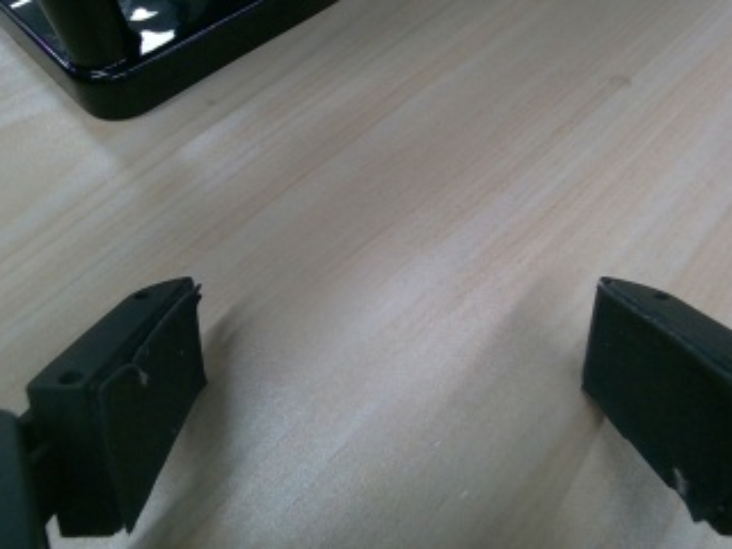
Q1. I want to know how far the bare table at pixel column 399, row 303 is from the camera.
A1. approx. 111 millimetres

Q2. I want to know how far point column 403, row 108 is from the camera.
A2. approx. 139 millimetres

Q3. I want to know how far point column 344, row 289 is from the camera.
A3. approx. 112 millimetres

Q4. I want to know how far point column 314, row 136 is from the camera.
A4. approx. 133 millimetres

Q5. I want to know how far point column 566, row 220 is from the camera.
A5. approx. 123 millimetres

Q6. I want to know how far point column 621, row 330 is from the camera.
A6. approx. 81 millimetres

